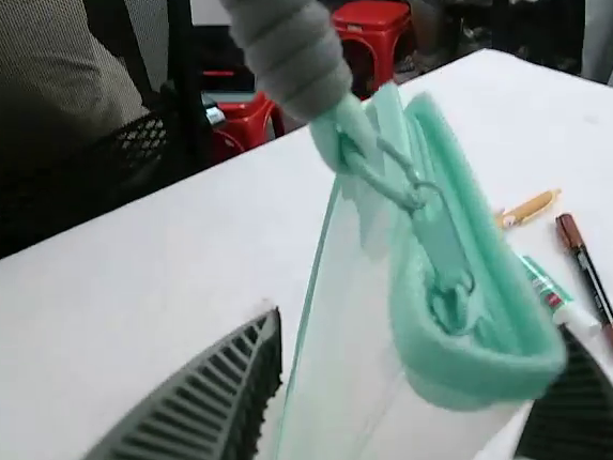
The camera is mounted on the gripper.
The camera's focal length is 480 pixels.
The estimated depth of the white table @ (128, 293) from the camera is 38.8 cm.
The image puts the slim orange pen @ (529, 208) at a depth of 37.7 cm.
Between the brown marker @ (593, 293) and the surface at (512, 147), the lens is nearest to the brown marker @ (593, 293).
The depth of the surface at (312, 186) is 45.0 cm.
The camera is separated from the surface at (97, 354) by 34.9 cm.
